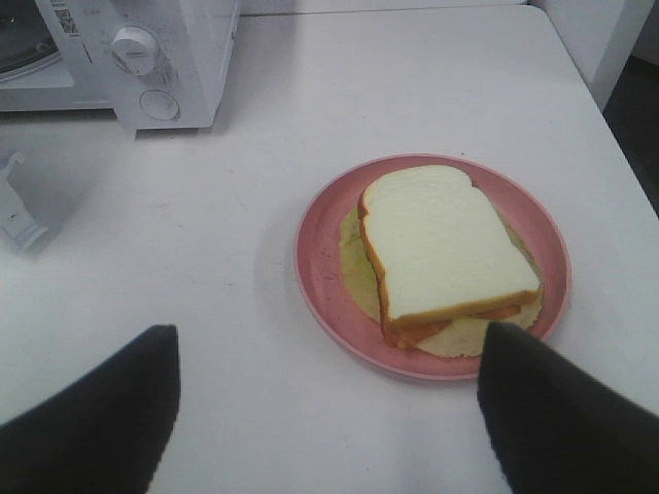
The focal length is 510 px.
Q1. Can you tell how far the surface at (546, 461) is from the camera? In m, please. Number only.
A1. 0.091

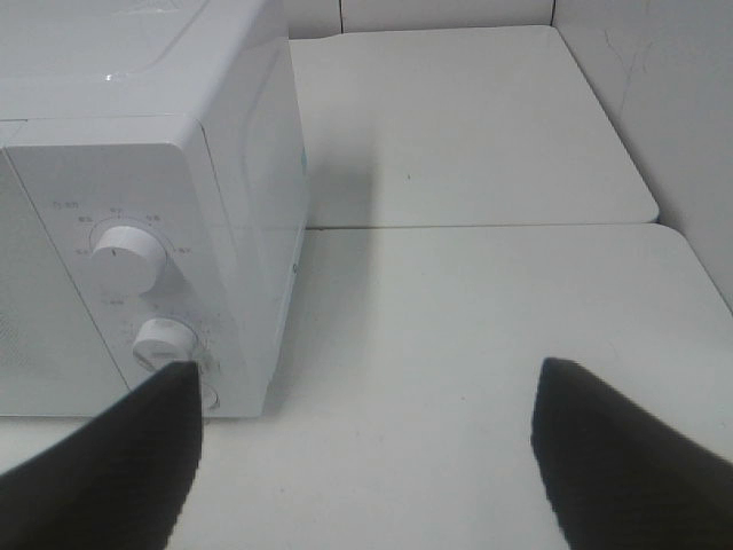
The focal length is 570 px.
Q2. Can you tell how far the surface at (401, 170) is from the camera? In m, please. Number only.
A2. 0.702

